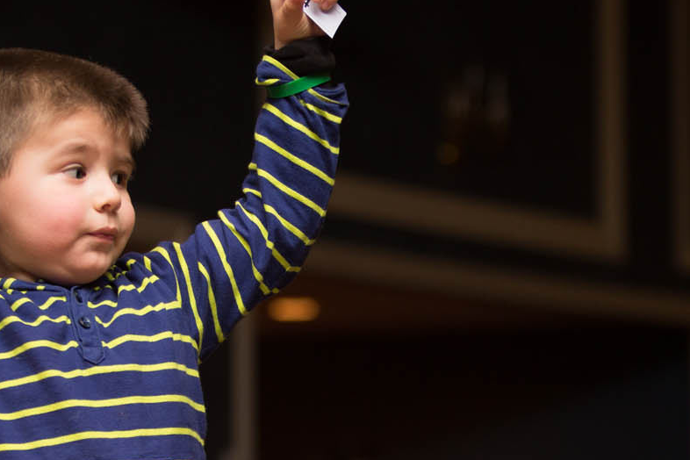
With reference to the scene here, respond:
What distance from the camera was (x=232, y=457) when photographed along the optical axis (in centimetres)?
640

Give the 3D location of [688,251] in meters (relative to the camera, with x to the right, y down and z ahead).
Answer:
(1.82, 0.12, 8.30)

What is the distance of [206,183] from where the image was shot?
6246mm

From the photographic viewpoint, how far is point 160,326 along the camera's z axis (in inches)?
57.5

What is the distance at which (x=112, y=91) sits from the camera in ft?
5.01

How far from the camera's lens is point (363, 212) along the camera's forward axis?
6773 millimetres

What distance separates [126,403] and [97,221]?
0.58ft

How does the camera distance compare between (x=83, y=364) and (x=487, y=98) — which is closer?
(x=83, y=364)

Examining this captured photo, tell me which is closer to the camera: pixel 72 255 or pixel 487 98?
pixel 72 255

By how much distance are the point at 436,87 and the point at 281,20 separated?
18.3 ft

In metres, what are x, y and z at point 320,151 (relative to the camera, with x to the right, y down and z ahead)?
(-0.03, -0.08, 1.64)

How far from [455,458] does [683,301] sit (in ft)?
7.03

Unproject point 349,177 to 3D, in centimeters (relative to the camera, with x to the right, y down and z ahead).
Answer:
(2, -22, 674)

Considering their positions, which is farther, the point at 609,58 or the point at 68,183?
the point at 609,58

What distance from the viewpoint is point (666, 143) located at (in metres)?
8.32

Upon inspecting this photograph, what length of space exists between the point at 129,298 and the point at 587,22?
22.2 feet

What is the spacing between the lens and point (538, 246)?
299 inches

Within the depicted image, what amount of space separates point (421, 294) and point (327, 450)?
8.59ft

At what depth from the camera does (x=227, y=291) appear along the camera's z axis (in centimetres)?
156

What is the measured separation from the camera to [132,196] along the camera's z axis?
597 centimetres

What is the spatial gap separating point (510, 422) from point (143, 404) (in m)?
8.17
